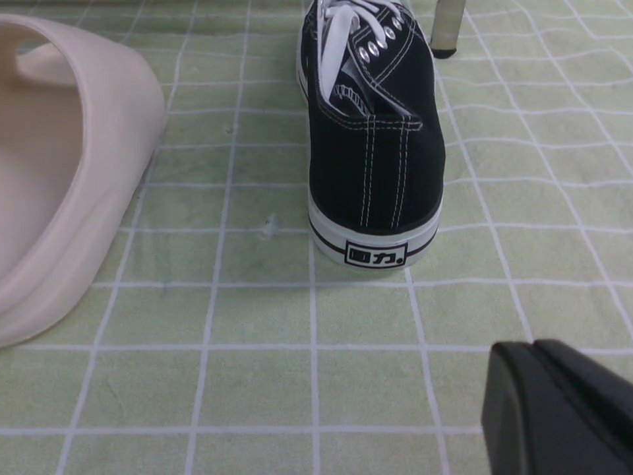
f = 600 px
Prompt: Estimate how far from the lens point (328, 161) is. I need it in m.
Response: 0.276 meters

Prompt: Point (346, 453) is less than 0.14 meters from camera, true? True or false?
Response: False

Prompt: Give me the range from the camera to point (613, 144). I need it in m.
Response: 0.390 meters

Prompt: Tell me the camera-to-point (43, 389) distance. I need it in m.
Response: 0.253 meters

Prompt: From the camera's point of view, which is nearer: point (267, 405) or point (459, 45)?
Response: Point (267, 405)

